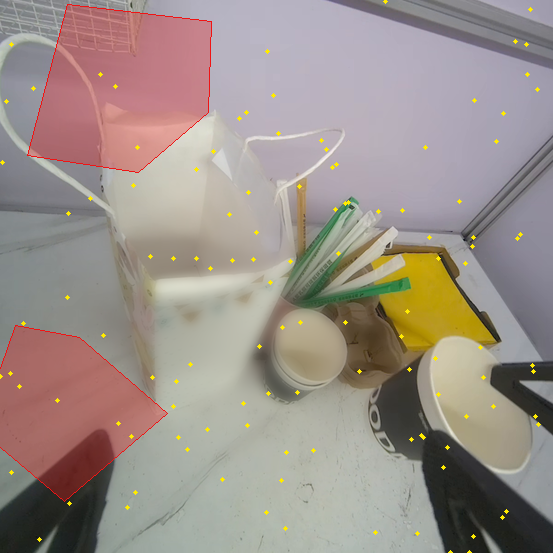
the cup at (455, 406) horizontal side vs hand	Right
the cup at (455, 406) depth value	27.4 centimeters
